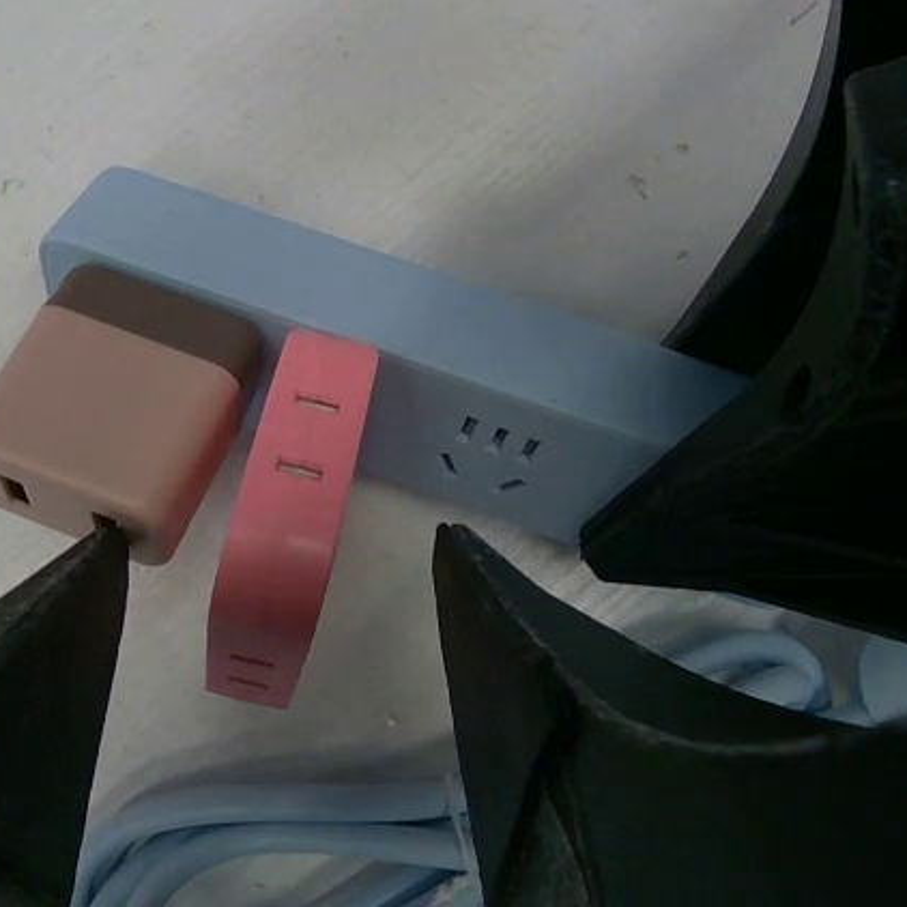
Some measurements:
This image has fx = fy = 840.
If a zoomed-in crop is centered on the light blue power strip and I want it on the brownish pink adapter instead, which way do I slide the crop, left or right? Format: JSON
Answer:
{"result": "left"}
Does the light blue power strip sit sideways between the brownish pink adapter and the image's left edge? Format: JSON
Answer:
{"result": "no"}
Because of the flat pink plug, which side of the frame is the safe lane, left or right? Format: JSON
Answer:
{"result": "right"}
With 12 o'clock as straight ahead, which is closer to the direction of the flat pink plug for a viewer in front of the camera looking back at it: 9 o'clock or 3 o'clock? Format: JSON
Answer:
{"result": "3 o'clock"}
